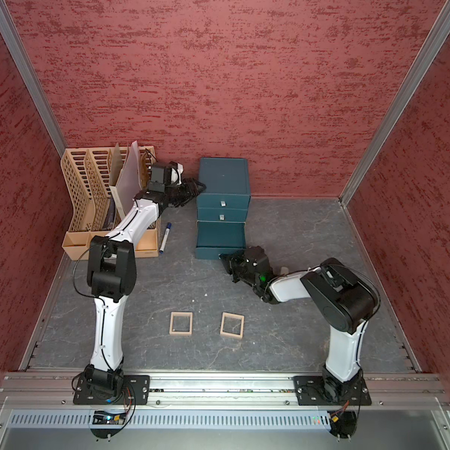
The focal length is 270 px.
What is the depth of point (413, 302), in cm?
87.5
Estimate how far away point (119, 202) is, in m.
0.89
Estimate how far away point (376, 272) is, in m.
1.06
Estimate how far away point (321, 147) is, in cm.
107.0
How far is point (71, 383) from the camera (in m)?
0.76
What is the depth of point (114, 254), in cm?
62.0
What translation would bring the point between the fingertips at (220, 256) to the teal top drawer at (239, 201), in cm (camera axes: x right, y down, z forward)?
6.4, -19.6, -1.9
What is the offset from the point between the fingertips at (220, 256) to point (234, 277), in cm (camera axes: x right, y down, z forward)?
4.0, 6.2, -7.5
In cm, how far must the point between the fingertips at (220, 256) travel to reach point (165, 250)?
21.8
